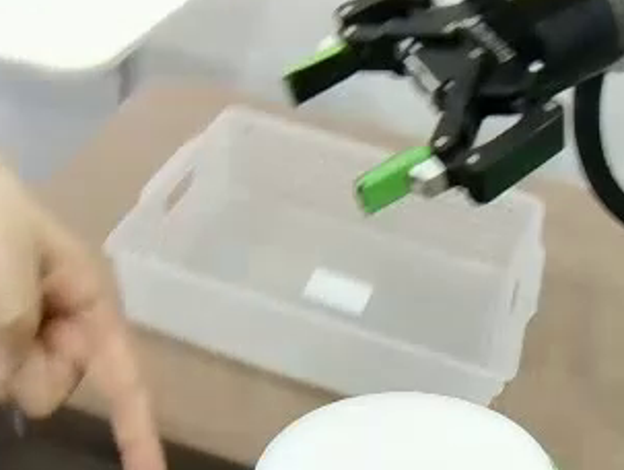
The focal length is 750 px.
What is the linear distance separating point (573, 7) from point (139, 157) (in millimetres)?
464

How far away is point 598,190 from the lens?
0.45 m

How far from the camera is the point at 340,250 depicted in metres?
0.64

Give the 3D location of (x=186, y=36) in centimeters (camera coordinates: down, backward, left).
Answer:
(-43.3, -157.8, 27.7)

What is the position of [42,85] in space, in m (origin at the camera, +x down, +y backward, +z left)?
(-0.375, -1.756, 0.673)

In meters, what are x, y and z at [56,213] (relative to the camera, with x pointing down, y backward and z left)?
(-0.021, -0.628, 0.223)

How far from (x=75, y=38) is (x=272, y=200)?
0.42 metres

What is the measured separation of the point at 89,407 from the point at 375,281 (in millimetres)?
256

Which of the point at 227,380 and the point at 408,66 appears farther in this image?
the point at 227,380

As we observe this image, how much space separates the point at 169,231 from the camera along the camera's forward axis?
584 mm

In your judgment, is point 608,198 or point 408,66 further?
point 608,198

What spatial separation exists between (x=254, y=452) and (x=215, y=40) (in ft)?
4.07

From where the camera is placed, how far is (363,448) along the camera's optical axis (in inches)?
4.78

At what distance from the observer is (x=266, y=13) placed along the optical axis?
4.888 feet

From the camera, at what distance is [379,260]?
0.63 m

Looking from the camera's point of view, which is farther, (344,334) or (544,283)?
(544,283)

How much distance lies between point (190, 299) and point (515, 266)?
261mm

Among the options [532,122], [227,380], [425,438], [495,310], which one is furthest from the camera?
[495,310]

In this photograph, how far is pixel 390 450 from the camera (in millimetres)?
121

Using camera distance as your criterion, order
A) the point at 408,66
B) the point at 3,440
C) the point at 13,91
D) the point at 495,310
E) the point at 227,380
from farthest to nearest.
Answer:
1. the point at 13,91
2. the point at 495,310
3. the point at 227,380
4. the point at 3,440
5. the point at 408,66

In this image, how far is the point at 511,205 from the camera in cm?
61.2

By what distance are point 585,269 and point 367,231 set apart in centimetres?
21.0

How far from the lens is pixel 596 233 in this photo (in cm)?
71.3
